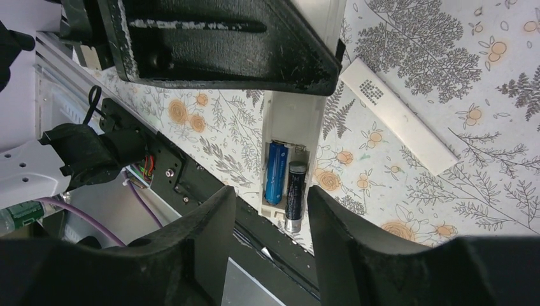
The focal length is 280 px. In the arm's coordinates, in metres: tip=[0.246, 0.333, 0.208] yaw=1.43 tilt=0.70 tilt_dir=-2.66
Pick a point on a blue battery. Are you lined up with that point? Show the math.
Blue battery: at (278, 152)
Going straight down, the gripper lands at: (276, 184)
Offset right in the picture ≈ 0.002 m
Offset up in the picture ≈ 0.021 m
Picture right, in the arm's axes = (cos(yaw), sin(yaw)) = (cos(1.43), sin(1.43)) = (0.140, 0.990)
Picture up, in the arm's axes = (-sin(yaw), cos(yaw)) = (-0.990, 0.140)
Move = offset right · picture right + offset up · picture up = 0.002 · (0.140, 0.990) + 0.021 · (-0.990, 0.140) = (-0.021, 0.005) m
Target = tip + move = (0.246, 0.333) + (-0.021, 0.005) = (0.225, 0.338) m
Length of the move = √((-0.021)² + 0.005²) = 0.022 m
Lined up (within 0.02 m)? 0.022 ≥ 0.02, so no
